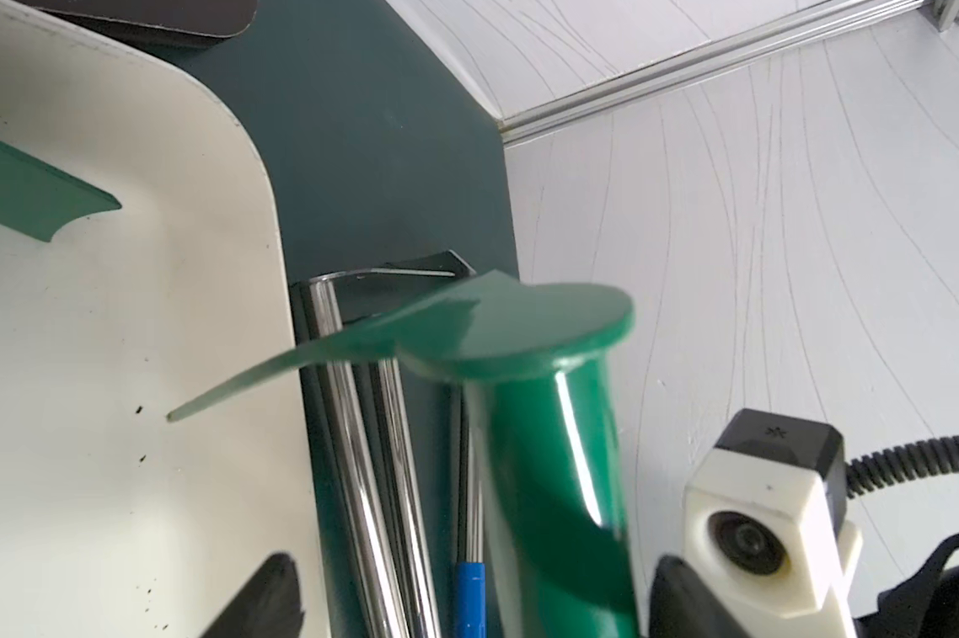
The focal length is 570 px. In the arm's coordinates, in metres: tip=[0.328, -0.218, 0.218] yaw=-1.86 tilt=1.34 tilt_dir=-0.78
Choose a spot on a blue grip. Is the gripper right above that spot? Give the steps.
Blue grip: at (468, 574)
Spot straight below the gripper: (473, 588)
Error right in the image ≈ 0.365 m
Error up in the image ≈ 0.041 m
Image right, in the arm's axes = (cos(yaw), sin(yaw)) = (cos(-1.86), sin(-1.86)) = (-0.285, -0.958)
Image up, in the arm's axes = (-sin(yaw), cos(yaw)) = (0.958, -0.285)
Move = error right * image right + error up * image up = 0.365 * (-0.285, -0.958) + 0.041 * (0.958, -0.285) = (-0.065, -0.361) m
Goal = tip + move = (0.328, -0.218) + (-0.065, -0.361) = (0.263, -0.579) m
Distance to move = sqrt((-0.065)^2 + (-0.361)^2) = 0.367 m
Lined up (within 0.02 m)? 0.367 >= 0.02, so no
